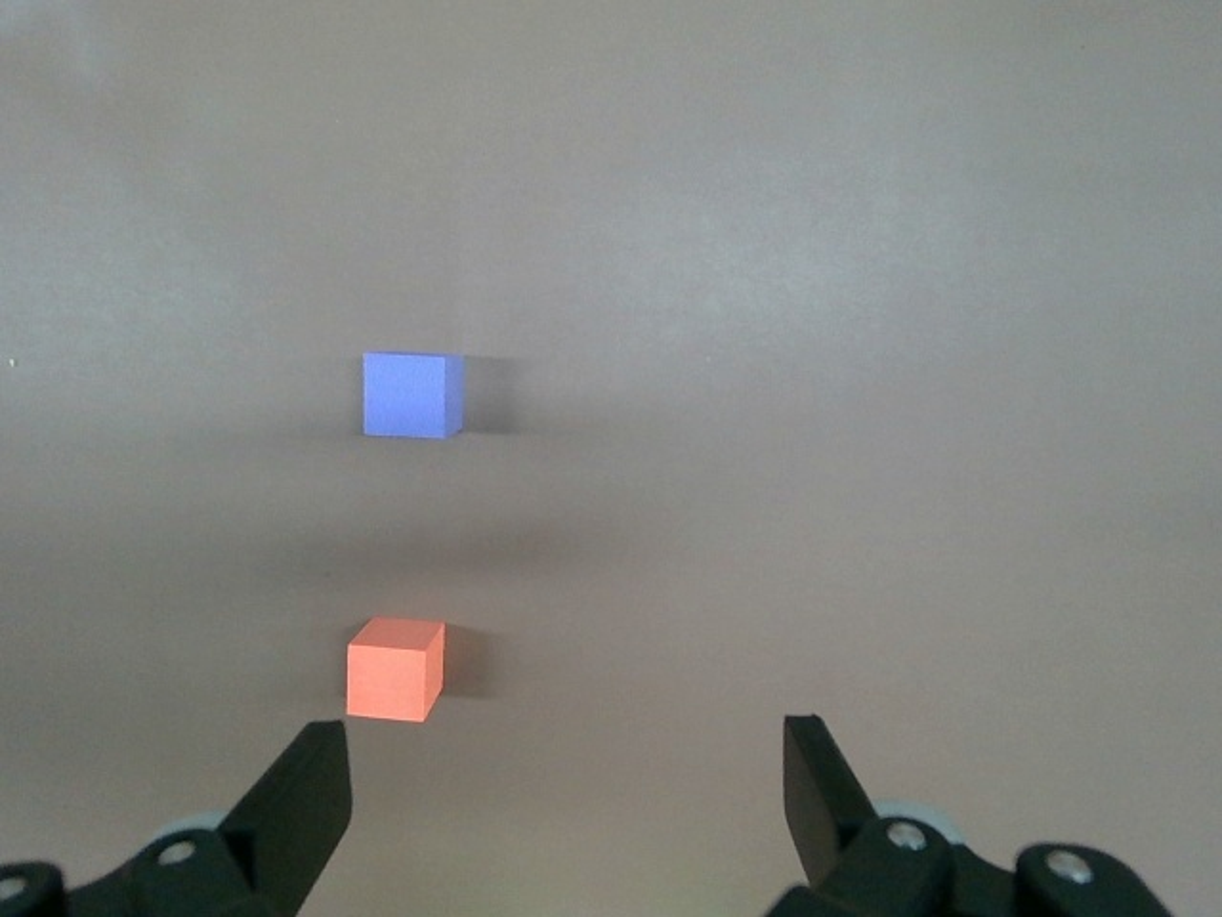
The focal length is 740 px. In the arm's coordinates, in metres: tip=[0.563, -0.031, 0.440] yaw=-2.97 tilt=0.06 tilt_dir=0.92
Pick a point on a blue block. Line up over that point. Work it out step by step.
Blue block: at (413, 390)
Going straight down, the gripper lands at: (621, 449)
Gap right in the picture ≈ -0.147 m
Gap up in the picture ≈ 0.053 m
Picture right, in the arm's axes = (cos(yaw), sin(yaw)) = (cos(-2.97), sin(-2.97)) = (-0.985, -0.171)
Picture up, in the arm's axes = (-sin(yaw), cos(yaw)) = (0.171, -0.985)
Move = gap right × picture right + gap up × picture up = -0.147 × (-0.985, -0.171) + 0.053 × (0.171, -0.985) = (0.154, -0.027) m
New position = tip + move = (0.563, -0.031) + (0.154, -0.027) = (0.717, -0.058) m
Length of the move = √(0.154² + (-0.027)²) = 0.156 m
Lined up before moving (within 0.02 m)? 0.156 ≥ 0.02, so no
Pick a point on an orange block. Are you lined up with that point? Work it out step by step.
Orange block: at (396, 654)
Going straight down, the gripper lands at: (621, 449)
Gap right in the picture ≈ -0.174 m
Gap up in the picture ≈ -0.150 m
Picture right, in the arm's axes = (cos(yaw), sin(yaw)) = (cos(-2.97), sin(-2.97)) = (-0.985, -0.171)
Picture up, in the arm's axes = (-sin(yaw), cos(yaw)) = (0.171, -0.985)
Move = gap right × picture right + gap up × picture up = -0.174 × (-0.985, -0.171) + (-0.150) × (0.171, -0.985) = (0.146, 0.178) m
New position = tip + move = (0.563, -0.031) + (0.146, 0.178) = (0.709, 0.147) m
Length of the move = √(0.146² + 0.178²) = 0.230 m
Lined up (within 0.02 m)? 0.230 ≥ 0.02, so no
